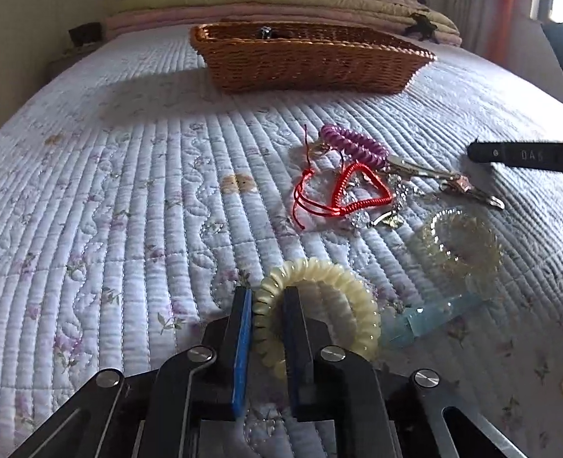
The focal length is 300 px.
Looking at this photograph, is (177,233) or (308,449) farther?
(177,233)

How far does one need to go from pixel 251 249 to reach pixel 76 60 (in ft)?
5.842

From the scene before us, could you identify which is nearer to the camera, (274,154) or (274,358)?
(274,358)

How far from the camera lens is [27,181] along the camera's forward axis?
0.573 feet

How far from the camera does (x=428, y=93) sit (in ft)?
1.184

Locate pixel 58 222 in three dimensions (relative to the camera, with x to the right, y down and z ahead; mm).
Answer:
(-134, -3, 147)

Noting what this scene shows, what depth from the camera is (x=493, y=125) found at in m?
0.309

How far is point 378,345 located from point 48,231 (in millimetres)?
184

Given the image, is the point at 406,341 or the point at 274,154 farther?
the point at 274,154

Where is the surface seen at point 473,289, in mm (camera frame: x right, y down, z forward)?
(88, 28, 117)

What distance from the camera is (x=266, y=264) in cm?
13.8

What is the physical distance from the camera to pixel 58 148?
0.685ft

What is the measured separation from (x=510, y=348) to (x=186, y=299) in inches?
6.06

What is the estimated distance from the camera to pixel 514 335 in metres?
0.111

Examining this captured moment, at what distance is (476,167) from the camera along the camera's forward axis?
219 mm

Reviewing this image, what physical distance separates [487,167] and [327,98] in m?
0.174

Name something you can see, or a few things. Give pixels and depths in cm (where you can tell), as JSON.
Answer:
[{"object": "cream spiral bracelet", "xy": [344, 298]}, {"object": "purple coil bracelet", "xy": [353, 142]}, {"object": "clear bracelet", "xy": [462, 243]}, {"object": "pale blue clip", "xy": [428, 316], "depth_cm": 10.7}, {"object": "red cord bracelet", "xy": [339, 194]}]

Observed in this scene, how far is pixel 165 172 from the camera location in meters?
0.186
